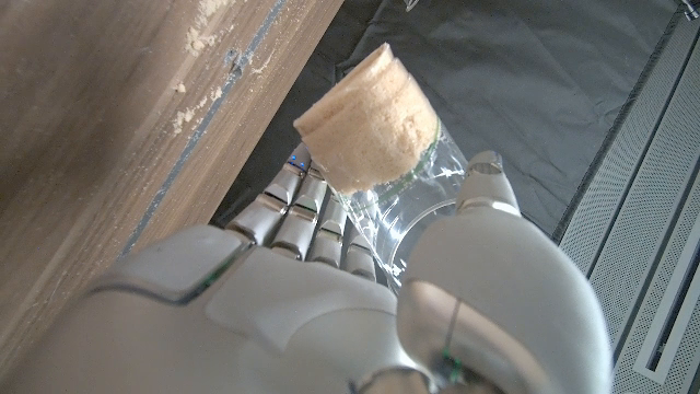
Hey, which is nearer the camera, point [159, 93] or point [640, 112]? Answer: Point [159, 93]
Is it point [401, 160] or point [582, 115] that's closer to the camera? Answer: Point [401, 160]
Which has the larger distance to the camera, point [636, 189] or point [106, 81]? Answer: Point [636, 189]
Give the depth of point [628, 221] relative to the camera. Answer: 1.014 meters
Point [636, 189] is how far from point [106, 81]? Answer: 1.567 meters
